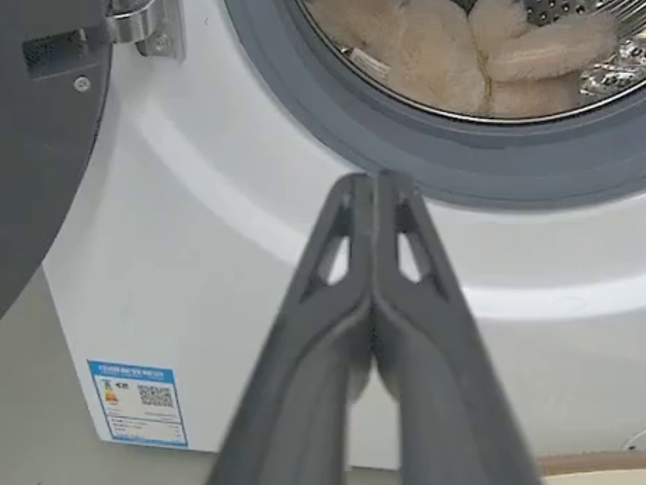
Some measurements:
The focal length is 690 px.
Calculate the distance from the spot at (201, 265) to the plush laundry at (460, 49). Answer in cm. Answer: 25
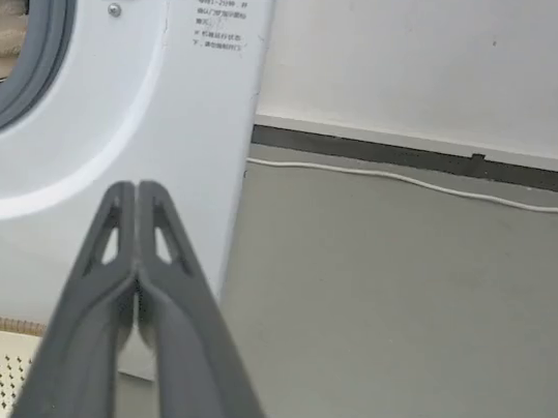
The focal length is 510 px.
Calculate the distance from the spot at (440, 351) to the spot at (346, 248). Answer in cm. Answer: 19
